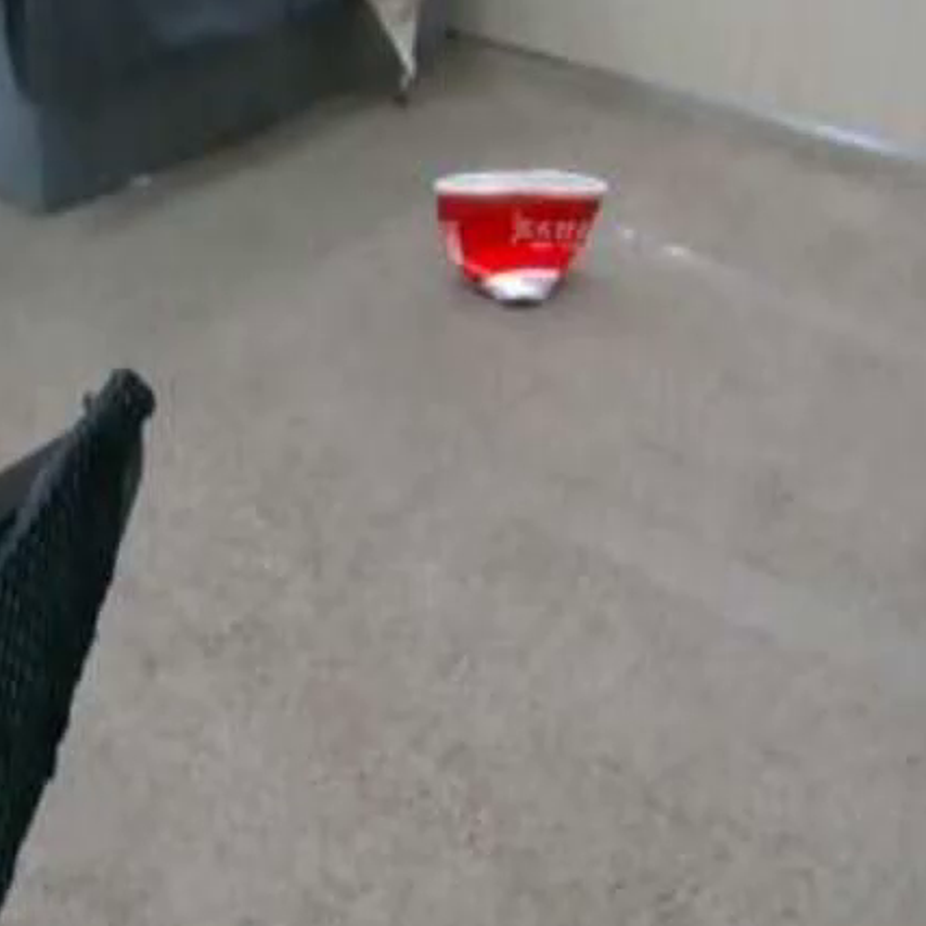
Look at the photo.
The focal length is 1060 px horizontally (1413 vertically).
wondering how long the red cup at pixel (512,224) is
Options: 33cm | 21cm | 13cm
13cm
